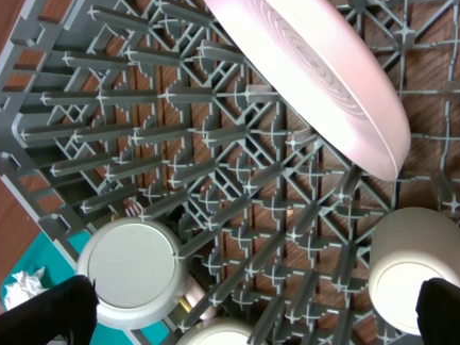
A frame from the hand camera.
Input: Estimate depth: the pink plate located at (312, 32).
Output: Approx. 0.135 m
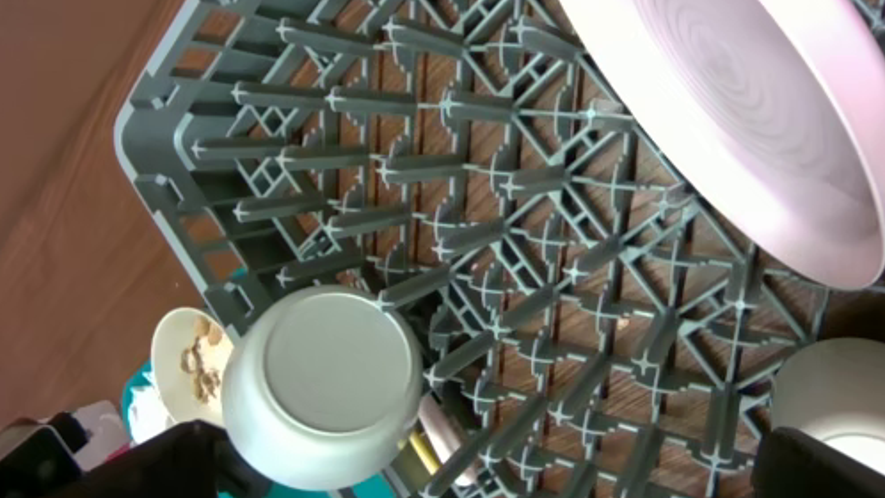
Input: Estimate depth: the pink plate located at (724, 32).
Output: Approx. 0.257 m
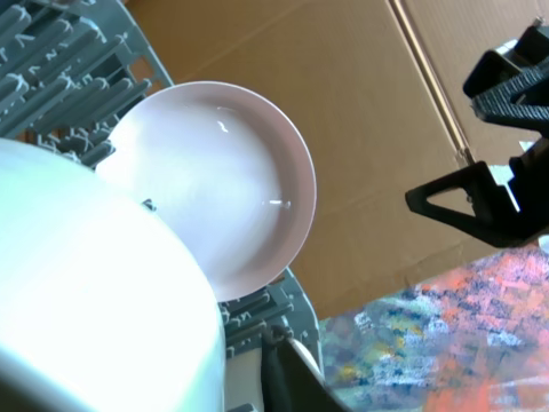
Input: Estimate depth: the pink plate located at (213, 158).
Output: Approx. 0.329 m
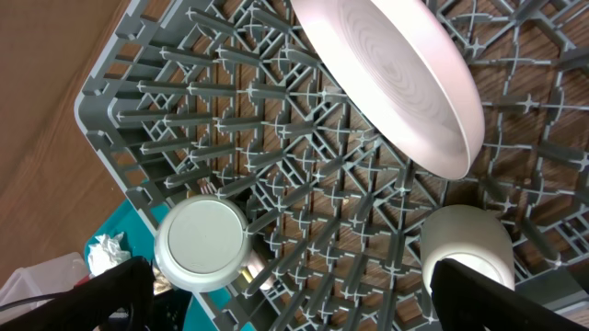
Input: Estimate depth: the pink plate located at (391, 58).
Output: Approx. 0.263 m
